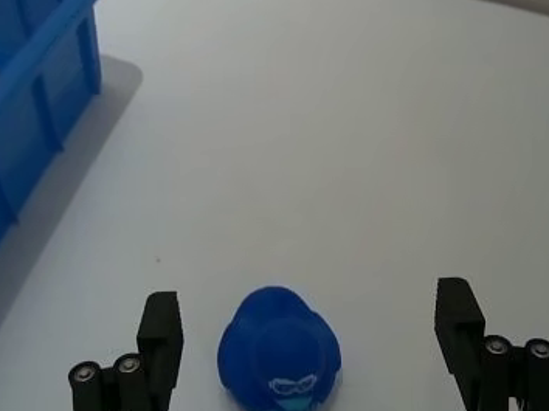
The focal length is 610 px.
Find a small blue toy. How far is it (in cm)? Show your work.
Position in the image: (279, 354)
Opposite edges: (233, 317), (323, 402)
Span in the image = √((323 − 233)² + (402 − 317)²) = 124 px
Actual span ≈ 4.7 cm
Distance from the camera = focal length × actual span / span in the image = 610 × 4.7 / 124 = 23.1 cm
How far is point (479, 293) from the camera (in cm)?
28.3
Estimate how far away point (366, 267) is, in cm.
28.7
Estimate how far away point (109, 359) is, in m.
0.25
